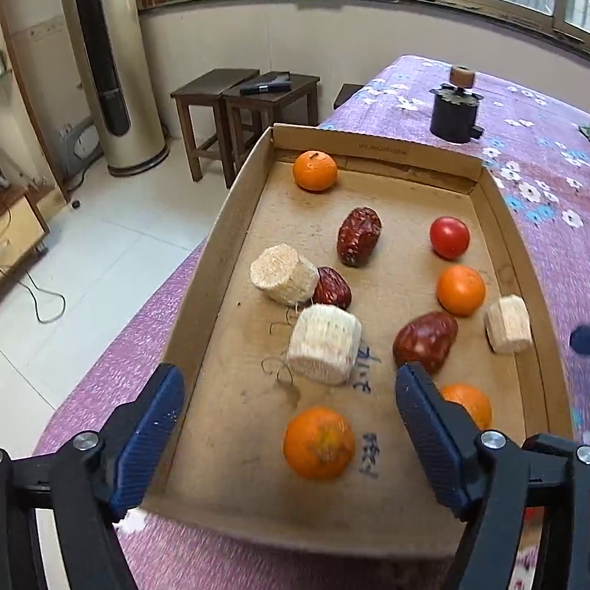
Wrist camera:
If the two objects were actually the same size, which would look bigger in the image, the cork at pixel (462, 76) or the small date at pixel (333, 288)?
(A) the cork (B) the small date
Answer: B
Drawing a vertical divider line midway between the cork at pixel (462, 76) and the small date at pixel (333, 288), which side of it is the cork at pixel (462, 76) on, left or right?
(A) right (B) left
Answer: A
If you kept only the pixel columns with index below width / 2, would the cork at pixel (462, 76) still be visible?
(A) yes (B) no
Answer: B
